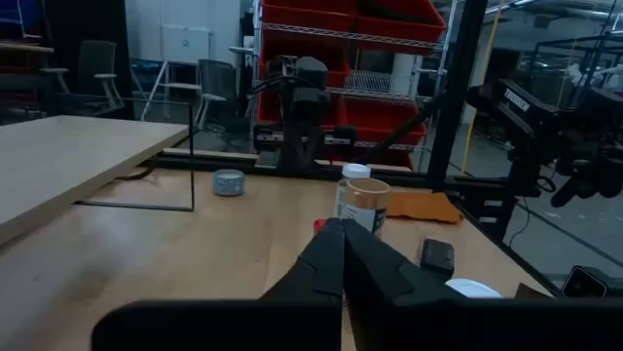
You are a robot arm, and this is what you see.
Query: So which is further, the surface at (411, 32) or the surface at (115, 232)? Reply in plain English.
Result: Seen from the camera, of the surface at (411, 32) and the surface at (115, 232) the further one is the surface at (411, 32).
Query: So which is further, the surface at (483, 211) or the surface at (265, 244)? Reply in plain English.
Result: Seen from the camera, of the surface at (483, 211) and the surface at (265, 244) the further one is the surface at (483, 211).
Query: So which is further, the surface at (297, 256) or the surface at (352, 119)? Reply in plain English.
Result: Seen from the camera, of the surface at (297, 256) and the surface at (352, 119) the further one is the surface at (352, 119).
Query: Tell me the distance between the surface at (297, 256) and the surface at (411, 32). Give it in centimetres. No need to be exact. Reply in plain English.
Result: The actual distance between the surface at (297, 256) and the surface at (411, 32) is close to 201cm.
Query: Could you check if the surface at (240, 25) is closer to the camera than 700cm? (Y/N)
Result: Y
